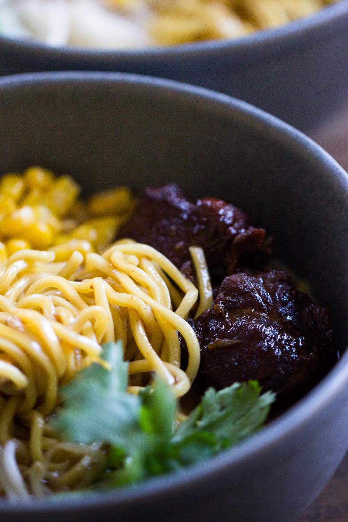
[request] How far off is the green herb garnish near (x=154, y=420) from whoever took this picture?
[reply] 22.2 centimeters
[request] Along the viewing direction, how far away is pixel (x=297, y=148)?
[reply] 30.2 centimeters
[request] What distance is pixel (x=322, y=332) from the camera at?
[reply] 27.4 centimeters
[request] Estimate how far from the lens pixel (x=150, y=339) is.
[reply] 27.7 centimeters
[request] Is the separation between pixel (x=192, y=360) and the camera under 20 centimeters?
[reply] nope
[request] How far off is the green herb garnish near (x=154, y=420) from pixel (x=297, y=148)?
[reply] 12.7 centimeters
